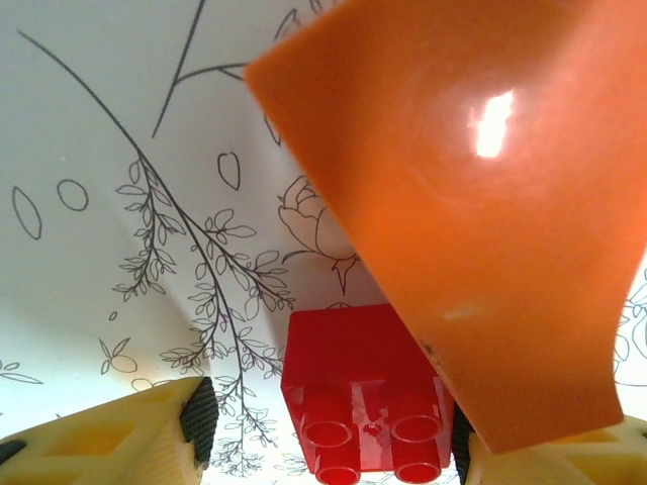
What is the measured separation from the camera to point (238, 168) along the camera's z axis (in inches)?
2.68

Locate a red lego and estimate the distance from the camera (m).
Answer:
(366, 389), 0.071 m

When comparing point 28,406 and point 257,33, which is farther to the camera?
point 28,406

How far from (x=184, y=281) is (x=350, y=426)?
0.144ft

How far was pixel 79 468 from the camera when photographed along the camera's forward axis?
0.057 m

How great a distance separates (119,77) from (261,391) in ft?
0.260

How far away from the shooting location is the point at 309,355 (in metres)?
0.076

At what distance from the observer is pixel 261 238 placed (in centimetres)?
7.6

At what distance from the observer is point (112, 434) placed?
7.1cm

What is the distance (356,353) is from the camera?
0.074 metres

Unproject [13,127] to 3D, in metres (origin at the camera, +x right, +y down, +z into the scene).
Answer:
(-0.052, -0.019, 0.065)

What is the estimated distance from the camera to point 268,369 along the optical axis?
0.323 ft

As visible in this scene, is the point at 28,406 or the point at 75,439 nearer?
the point at 75,439

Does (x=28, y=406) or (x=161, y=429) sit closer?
(x=161, y=429)

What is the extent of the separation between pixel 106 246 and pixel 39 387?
0.058 m

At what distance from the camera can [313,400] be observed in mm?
70

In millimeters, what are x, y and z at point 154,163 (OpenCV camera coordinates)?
(-30, -14, 68)

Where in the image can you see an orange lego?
(475,201)

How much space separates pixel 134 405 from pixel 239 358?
0.088ft
